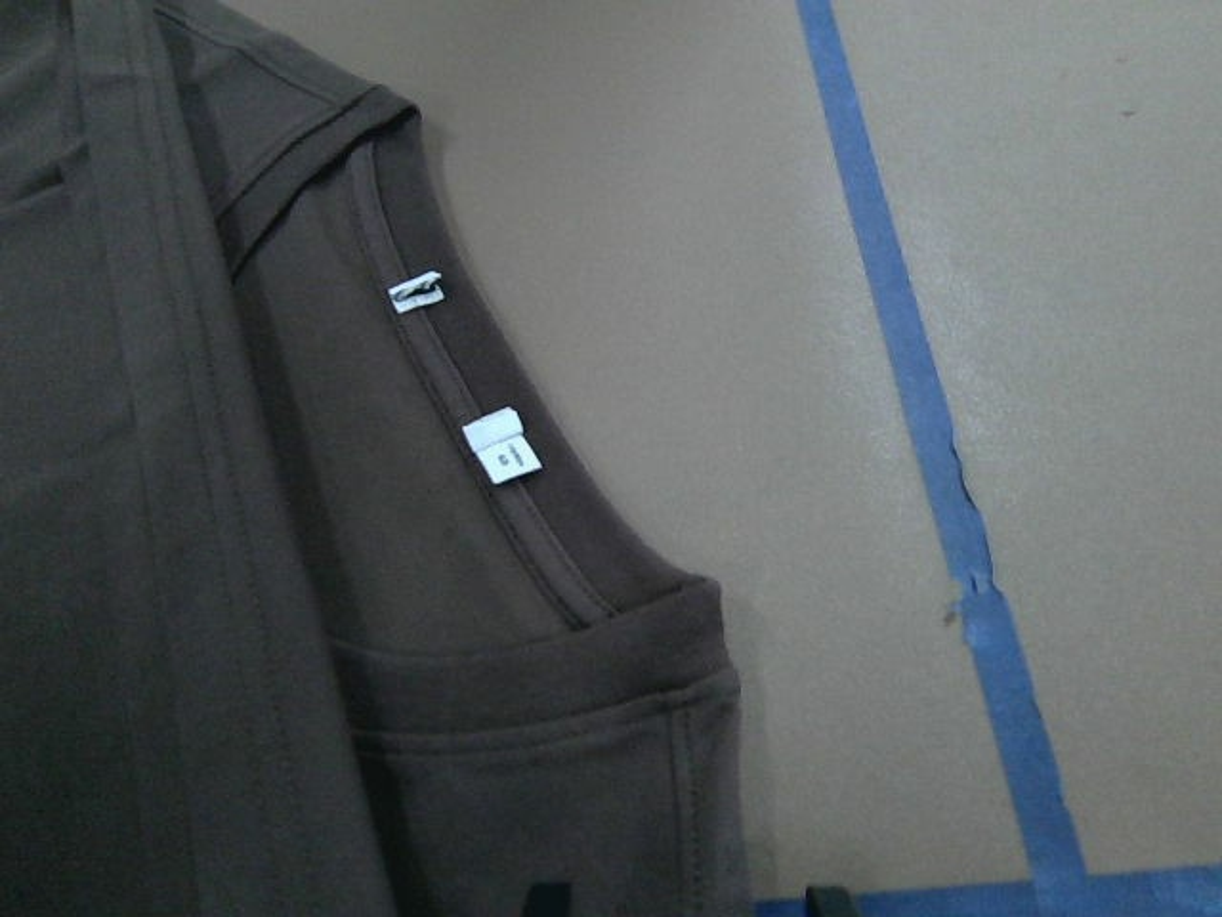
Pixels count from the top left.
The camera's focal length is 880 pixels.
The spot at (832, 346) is 0.0 cm above the work surface.
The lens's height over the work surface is 18.3 cm.
